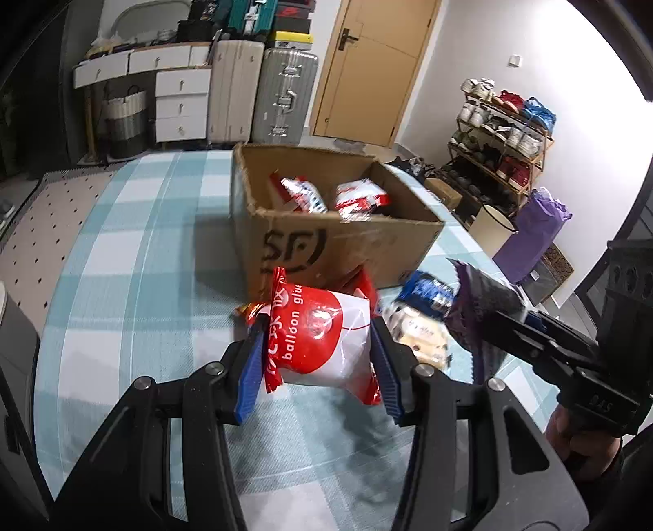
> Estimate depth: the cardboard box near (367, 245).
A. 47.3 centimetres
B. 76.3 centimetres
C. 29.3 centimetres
C. 29.3 centimetres
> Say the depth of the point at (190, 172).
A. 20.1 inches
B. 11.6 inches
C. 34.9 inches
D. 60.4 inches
A. 20.1 inches
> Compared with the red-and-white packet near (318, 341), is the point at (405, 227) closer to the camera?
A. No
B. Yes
A. No
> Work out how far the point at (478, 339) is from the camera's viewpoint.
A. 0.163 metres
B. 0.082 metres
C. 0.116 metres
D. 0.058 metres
A. 0.163 metres
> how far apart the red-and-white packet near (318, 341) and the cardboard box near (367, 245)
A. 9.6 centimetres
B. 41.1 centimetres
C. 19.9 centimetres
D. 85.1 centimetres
C. 19.9 centimetres
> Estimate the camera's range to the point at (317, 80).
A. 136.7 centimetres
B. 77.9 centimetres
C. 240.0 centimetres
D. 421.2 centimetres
C. 240.0 centimetres
